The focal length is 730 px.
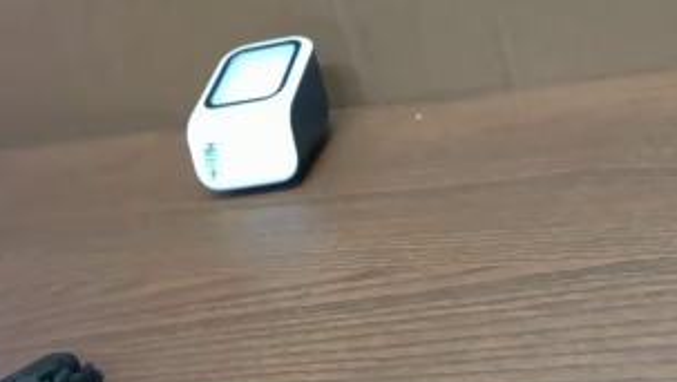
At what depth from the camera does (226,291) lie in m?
0.50

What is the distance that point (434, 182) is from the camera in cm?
53.8

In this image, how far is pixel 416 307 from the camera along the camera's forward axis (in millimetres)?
419

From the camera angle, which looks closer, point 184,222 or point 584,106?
point 584,106

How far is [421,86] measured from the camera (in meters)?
0.68

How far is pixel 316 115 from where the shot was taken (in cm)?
64.0

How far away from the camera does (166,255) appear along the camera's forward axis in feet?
1.86

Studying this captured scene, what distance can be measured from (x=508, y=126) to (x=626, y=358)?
0.28 meters

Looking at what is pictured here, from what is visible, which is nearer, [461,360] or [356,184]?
[461,360]

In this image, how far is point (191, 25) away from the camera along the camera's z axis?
0.75 meters

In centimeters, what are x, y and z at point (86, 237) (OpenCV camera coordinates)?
(-20.0, 3.6, 64.1)

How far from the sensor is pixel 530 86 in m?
0.64

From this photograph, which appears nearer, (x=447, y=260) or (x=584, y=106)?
(x=447, y=260)

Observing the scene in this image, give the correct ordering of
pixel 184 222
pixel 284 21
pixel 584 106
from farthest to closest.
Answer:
pixel 284 21, pixel 184 222, pixel 584 106

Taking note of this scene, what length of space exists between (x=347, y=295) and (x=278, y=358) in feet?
0.18

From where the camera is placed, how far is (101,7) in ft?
2.57

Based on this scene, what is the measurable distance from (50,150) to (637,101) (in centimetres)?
64.6

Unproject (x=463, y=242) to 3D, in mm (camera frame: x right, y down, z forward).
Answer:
(80, 33, 459)

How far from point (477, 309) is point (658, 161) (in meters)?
0.17

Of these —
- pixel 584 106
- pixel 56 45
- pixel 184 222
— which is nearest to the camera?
pixel 584 106

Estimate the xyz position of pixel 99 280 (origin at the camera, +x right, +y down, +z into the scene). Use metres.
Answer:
(-0.168, 0.063, 0.570)

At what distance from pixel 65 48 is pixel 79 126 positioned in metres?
0.10

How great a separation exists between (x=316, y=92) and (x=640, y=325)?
1.223ft
